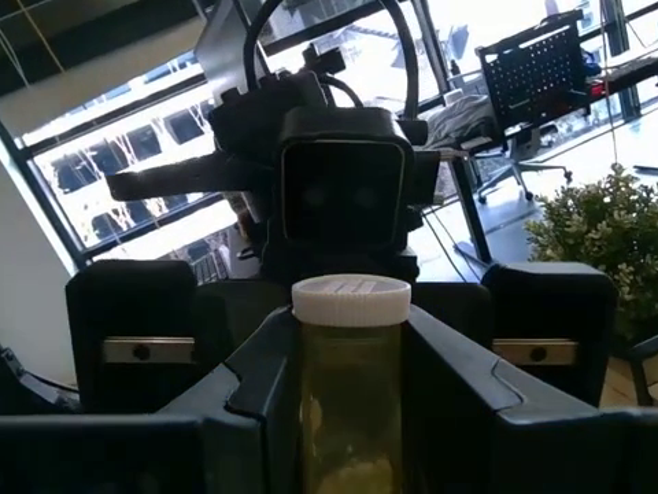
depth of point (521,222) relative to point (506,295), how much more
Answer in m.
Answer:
Around 2.77 m.
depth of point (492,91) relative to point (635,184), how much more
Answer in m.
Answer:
Around 1.55 m.
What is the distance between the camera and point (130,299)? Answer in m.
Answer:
Around 0.15 m.
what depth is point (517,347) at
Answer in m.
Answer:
Around 0.16 m.
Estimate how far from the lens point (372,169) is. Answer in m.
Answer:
Around 0.16 m.
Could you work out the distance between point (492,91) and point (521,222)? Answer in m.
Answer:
Around 1.18 m.
